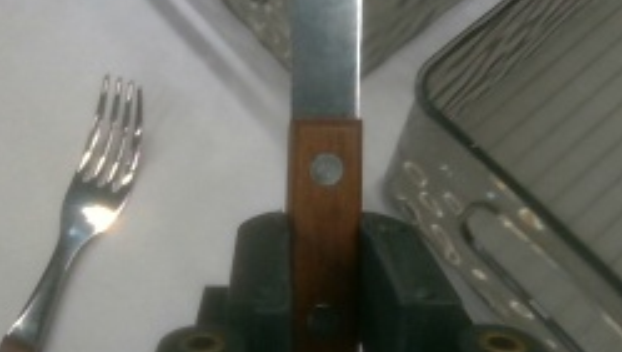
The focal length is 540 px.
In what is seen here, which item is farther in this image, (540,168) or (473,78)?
(540,168)

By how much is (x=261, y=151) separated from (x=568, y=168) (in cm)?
12.1

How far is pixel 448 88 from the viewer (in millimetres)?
174

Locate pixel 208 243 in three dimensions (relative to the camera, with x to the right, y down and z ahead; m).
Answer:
(-0.040, 0.026, 0.207)

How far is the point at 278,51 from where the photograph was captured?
22.5cm

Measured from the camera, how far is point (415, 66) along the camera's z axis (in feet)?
0.78

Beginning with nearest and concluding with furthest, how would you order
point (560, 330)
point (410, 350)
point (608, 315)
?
point (410, 350)
point (608, 315)
point (560, 330)

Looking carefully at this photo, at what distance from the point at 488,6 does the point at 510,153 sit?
7.0 cm

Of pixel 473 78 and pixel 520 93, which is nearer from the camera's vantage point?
pixel 473 78

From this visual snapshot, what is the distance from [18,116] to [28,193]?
0.117ft

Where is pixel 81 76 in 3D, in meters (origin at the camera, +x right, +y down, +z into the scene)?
(-0.099, -0.043, 0.231)

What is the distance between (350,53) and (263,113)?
0.14 metres

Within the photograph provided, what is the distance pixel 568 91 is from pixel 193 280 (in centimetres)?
16.9

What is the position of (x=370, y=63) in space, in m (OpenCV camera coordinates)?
(0.023, -0.044, 0.224)

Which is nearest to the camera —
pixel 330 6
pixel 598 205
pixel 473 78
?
pixel 330 6

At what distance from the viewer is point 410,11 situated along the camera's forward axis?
21.1cm

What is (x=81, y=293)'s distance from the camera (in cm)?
19.8

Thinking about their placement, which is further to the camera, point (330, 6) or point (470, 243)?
point (470, 243)

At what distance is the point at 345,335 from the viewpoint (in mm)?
86

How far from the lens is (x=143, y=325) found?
0.639ft

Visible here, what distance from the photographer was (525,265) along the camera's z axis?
15.7cm

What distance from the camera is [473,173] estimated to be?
0.14 m

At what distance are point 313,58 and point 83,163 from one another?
0.512 ft
